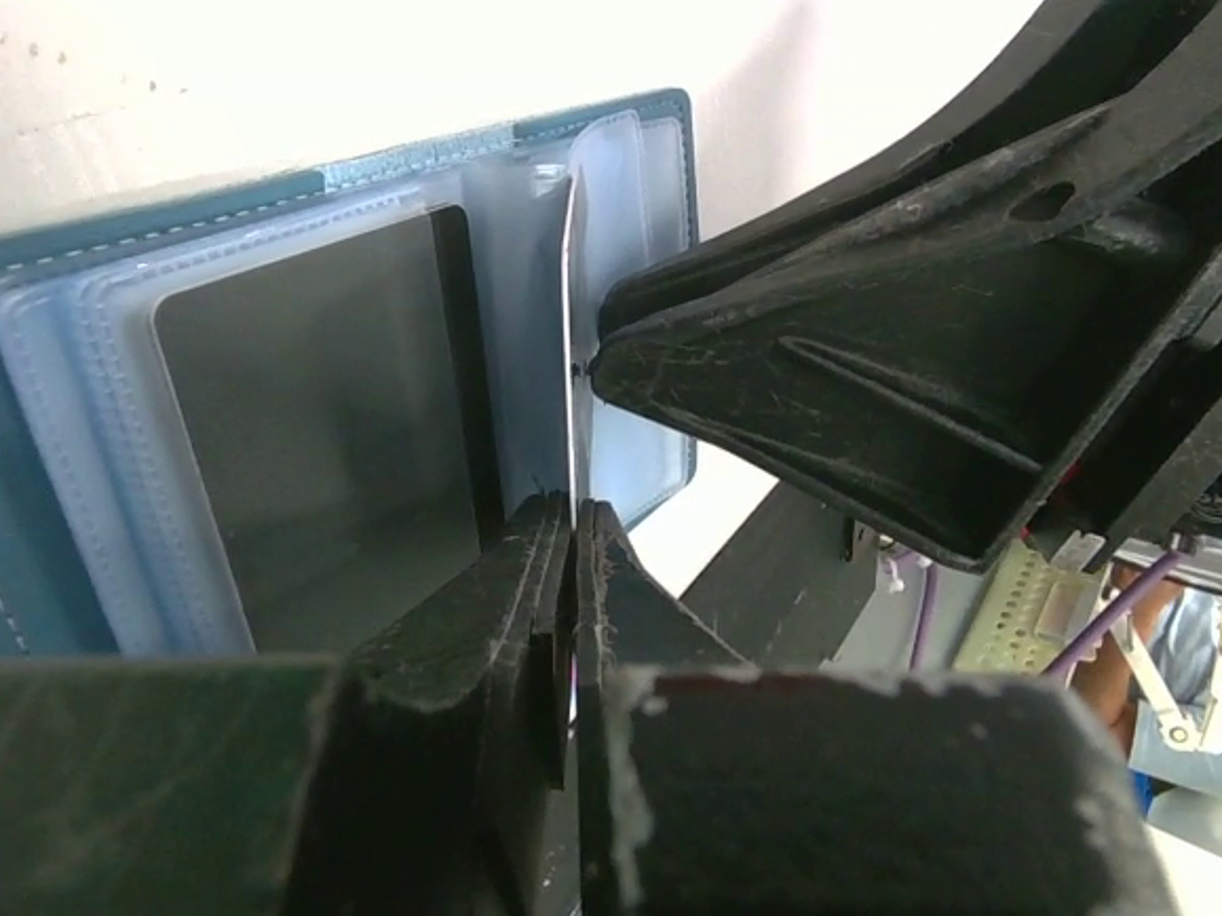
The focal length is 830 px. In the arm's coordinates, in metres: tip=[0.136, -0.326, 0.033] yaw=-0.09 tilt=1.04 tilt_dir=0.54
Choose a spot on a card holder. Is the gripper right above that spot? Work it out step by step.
Card holder: pixel (62, 499)
Where the gripper would land: (481, 473)
Gap right in the image ≈ -0.072 m
Gap up in the image ≈ 0.023 m (measured parallel to the ground, though from here the point appears below the landing spot)
Image right, in the arm's axes = (cos(yaw), sin(yaw)) = (cos(-0.09), sin(-0.09)) = (0.996, -0.090)
Image up, in the arm's axes = (-sin(yaw), cos(yaw)) = (0.090, 0.996)
Move = gap right · image right + gap up · image up = -0.072 · (0.996, -0.090) + 0.023 · (0.090, 0.996) = (-0.070, 0.029) m
Target = tip + move = (0.136, -0.326) + (-0.070, 0.029) = (0.066, -0.297) m
Distance to move = √((-0.070)² + 0.029²) = 0.076 m
Lined up (within 0.02 m)? 0.076 ≥ 0.02, so no
